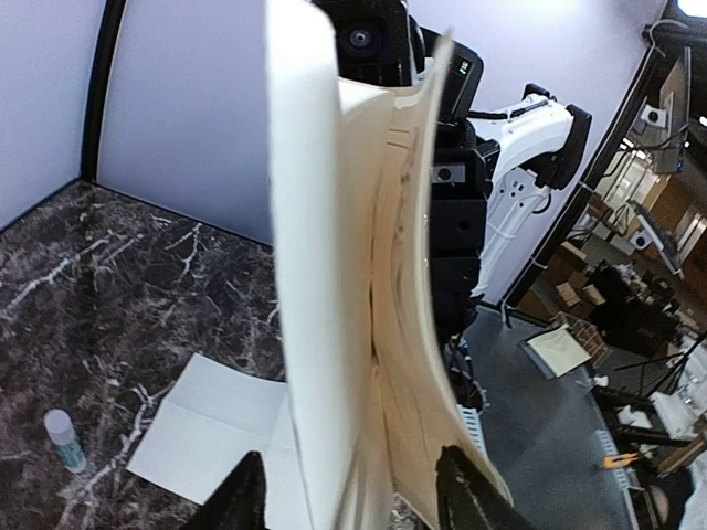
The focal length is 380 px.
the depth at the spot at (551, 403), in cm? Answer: 63.3 centimeters.
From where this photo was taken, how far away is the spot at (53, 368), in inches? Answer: 13.4 inches.
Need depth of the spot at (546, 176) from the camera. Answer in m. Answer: 0.434 meters.
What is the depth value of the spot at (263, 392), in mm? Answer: 444 millimeters.
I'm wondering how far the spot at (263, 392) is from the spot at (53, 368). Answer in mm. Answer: 263 millimeters.
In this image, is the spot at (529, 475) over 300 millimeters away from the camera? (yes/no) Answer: Yes.
